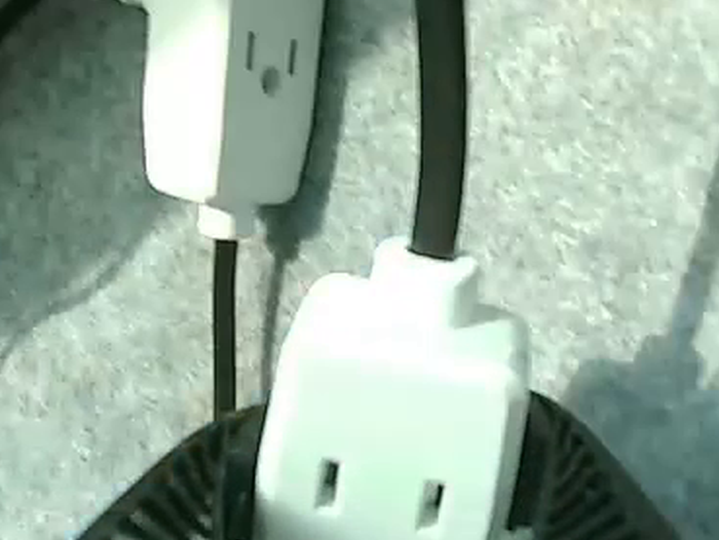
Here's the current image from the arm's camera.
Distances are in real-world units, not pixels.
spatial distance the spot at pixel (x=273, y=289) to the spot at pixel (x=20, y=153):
8.0 centimeters.
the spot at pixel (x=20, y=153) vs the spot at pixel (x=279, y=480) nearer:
The spot at pixel (x=279, y=480).
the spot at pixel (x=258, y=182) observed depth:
16.4 centimeters.
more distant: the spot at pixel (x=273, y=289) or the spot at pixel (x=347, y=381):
The spot at pixel (x=273, y=289).
